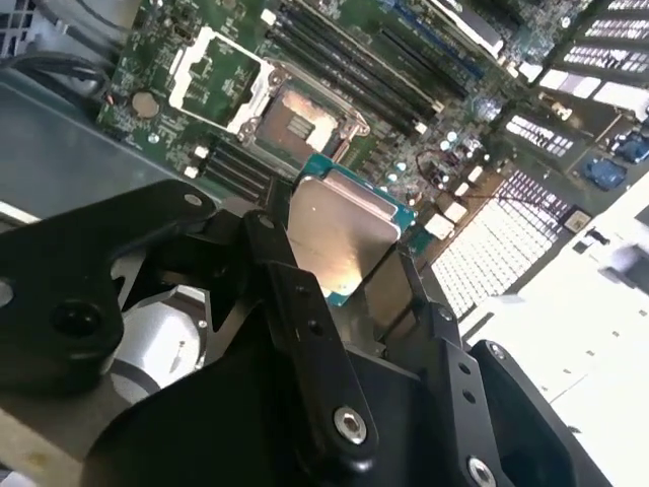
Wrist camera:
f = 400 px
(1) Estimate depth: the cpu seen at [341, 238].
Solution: 0.14 m
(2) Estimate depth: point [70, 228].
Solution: 0.08 m
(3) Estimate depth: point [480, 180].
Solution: 0.35 m
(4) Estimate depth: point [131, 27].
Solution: 0.30 m
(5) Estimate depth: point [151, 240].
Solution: 0.09 m
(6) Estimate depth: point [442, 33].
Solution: 0.30 m
